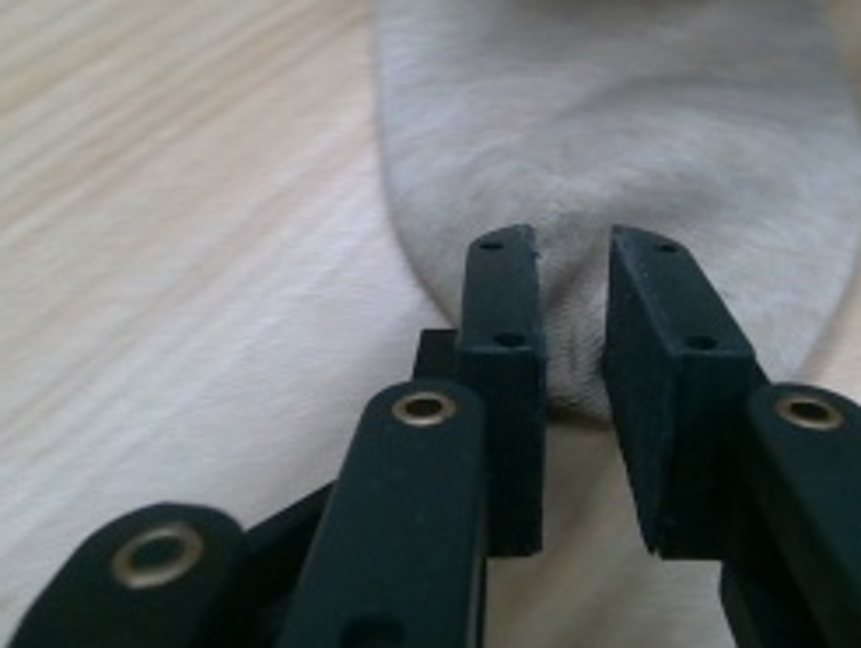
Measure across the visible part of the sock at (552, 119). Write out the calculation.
True span ~ 7.8 cm
Edge pixels: (383, 127), (852, 107)
Span in pixels = sqrt((852 - 383)**2 + (127 - 107)**2) = 469 px
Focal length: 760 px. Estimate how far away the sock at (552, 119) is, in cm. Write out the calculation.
Depth = focal length * true span / span in pixels = 760 * 7.8 / 469 = 12.6 cm
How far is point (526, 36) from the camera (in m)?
0.136
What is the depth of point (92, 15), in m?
0.145
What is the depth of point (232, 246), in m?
0.123
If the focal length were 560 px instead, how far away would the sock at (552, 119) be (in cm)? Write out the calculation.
Depth = focal length * true span / span in pixels = 560 * 7.8 / 469 = 9.3 cm
